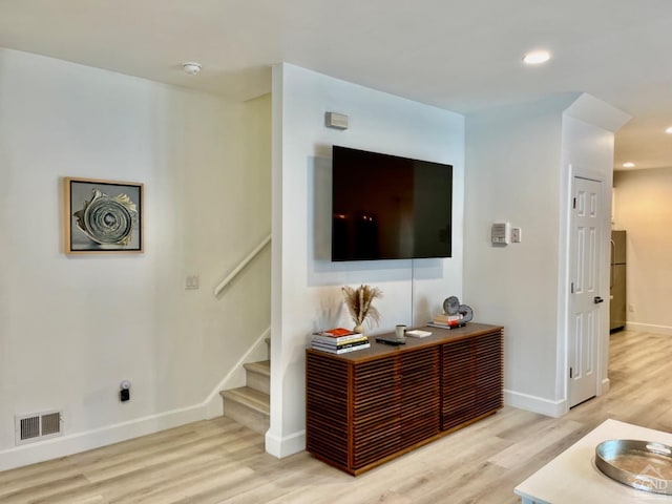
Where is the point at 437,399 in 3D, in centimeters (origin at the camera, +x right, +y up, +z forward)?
(73, -106, 352)

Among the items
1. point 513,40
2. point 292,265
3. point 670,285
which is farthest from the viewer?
point 670,285

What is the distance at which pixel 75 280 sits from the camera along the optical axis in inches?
128

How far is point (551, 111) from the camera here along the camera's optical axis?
396cm

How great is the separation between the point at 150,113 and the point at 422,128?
7.18 feet

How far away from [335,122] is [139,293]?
1.87 m

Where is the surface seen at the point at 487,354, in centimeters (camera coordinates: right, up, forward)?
(123, -83, 396)

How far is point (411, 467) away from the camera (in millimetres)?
3086

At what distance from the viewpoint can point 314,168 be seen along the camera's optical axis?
3.39 metres

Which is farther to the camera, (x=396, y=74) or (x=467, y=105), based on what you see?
(x=467, y=105)

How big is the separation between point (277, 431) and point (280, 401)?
0.20 metres

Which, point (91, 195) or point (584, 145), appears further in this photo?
point (584, 145)

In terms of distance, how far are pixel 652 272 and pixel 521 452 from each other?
564 centimetres

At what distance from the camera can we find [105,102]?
133 inches

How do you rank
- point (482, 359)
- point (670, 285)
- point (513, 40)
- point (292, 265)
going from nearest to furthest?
point (513, 40)
point (292, 265)
point (482, 359)
point (670, 285)

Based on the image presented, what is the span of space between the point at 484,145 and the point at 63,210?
343cm

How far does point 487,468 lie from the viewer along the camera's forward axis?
10.1 ft

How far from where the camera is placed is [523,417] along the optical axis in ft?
13.1

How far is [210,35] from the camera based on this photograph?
8.93 feet

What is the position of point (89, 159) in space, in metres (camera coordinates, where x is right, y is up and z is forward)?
(-1.66, 0.63, 3.31)

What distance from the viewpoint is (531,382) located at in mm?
4148

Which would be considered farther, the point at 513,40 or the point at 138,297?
the point at 138,297

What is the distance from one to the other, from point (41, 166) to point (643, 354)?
6.80 meters
